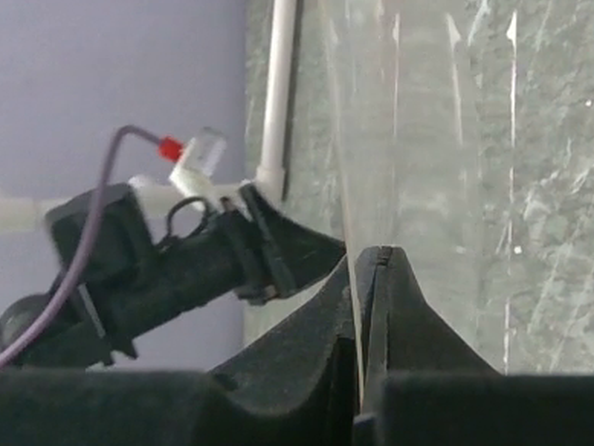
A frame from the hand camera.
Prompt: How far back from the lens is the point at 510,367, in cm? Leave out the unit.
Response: 48.9

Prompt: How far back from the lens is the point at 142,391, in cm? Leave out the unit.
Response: 3.5

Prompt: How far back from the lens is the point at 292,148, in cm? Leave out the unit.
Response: 79.6

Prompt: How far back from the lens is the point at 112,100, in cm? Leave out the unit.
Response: 86.9

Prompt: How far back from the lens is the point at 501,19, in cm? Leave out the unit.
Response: 47.4

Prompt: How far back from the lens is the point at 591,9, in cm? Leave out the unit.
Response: 40.0

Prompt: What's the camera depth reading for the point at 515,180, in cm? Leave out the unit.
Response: 47.2

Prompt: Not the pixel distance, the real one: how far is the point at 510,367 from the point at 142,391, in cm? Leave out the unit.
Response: 49.5

